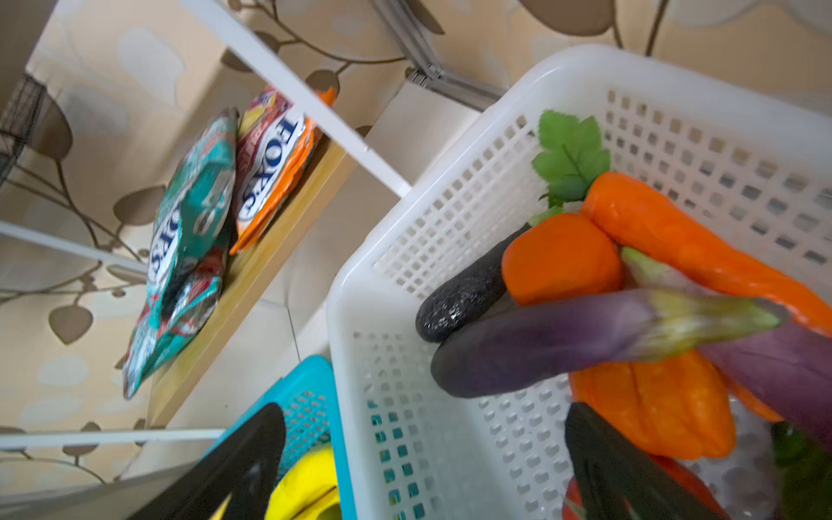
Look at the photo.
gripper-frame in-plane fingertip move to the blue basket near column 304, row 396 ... left 4.0 inches, down 5.1 inches
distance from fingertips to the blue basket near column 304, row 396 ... 7.8 inches
